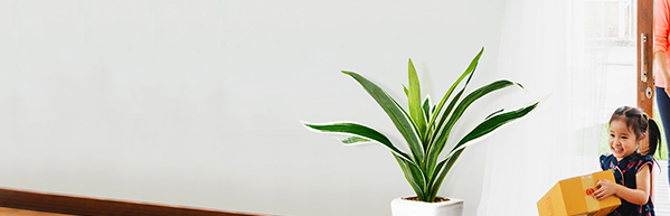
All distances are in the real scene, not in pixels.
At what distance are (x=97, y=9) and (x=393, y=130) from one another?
2.00 meters

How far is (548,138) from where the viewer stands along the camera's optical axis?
3905 mm

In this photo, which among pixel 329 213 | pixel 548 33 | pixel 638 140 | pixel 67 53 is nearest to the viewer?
pixel 638 140

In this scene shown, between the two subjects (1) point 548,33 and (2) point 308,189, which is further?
(2) point 308,189

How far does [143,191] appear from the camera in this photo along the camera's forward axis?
18.4 feet

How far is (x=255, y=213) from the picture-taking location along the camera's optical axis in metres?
5.22

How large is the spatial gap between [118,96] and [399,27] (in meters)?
1.87

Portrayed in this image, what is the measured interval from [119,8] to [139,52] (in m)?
0.28

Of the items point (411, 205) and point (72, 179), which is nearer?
point (411, 205)

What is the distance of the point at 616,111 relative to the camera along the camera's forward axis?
298cm

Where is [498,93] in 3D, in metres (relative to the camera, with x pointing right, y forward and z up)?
(0.72, 4.21, 0.07)

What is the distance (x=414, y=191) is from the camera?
453cm

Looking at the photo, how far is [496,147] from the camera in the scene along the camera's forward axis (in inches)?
160

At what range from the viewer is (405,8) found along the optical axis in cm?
459

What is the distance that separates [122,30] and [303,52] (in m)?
1.22

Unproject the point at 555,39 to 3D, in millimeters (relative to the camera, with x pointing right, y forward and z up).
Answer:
(911, 3903, 285)

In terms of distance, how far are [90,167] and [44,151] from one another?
37 cm

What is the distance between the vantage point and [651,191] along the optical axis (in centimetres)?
294

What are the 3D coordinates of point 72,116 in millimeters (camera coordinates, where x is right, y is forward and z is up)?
(-1510, 5855, -56)

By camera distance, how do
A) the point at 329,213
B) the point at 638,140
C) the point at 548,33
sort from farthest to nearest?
1. the point at 329,213
2. the point at 548,33
3. the point at 638,140

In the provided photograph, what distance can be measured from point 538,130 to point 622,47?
1.62 feet

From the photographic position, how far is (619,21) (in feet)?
12.7
